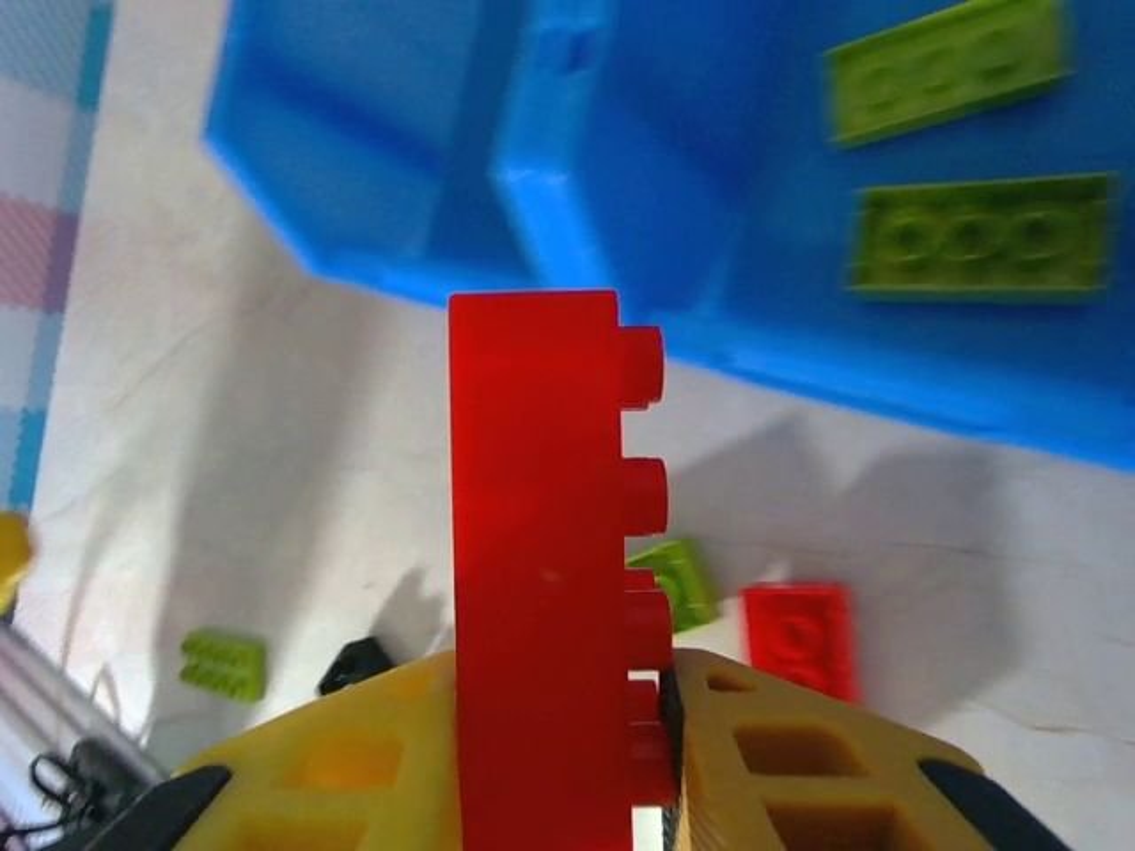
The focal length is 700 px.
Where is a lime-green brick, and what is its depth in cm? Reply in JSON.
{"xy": [222, 663], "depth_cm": 40.2}
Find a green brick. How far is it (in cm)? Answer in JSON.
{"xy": [970, 57], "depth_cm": 21.1}
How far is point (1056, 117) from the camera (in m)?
0.21
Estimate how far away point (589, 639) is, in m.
0.08
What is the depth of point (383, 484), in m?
0.35
